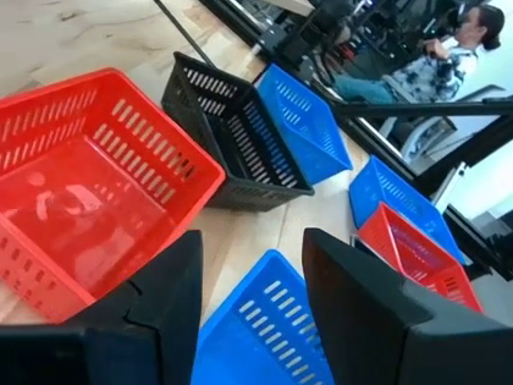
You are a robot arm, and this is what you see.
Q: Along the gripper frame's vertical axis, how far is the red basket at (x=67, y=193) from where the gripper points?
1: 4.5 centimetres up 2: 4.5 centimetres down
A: 2
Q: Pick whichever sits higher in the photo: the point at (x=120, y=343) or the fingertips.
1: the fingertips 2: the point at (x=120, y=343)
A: 1
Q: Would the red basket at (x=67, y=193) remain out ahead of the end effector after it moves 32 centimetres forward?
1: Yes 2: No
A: 2
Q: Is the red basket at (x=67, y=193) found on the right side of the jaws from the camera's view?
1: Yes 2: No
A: 2
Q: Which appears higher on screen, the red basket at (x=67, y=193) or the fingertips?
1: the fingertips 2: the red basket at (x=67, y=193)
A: 2
